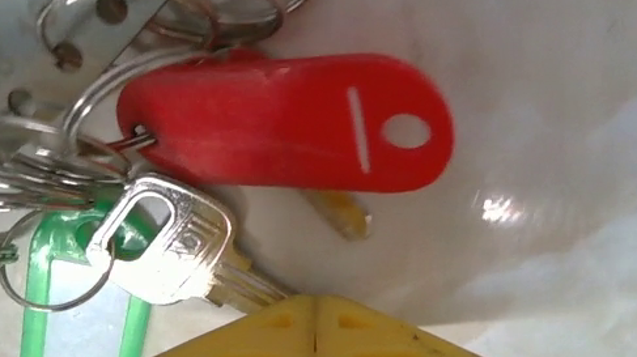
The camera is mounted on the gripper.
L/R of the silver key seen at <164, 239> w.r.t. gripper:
left
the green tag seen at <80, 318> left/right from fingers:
left 4.5 cm
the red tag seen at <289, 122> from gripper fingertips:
4.3 cm
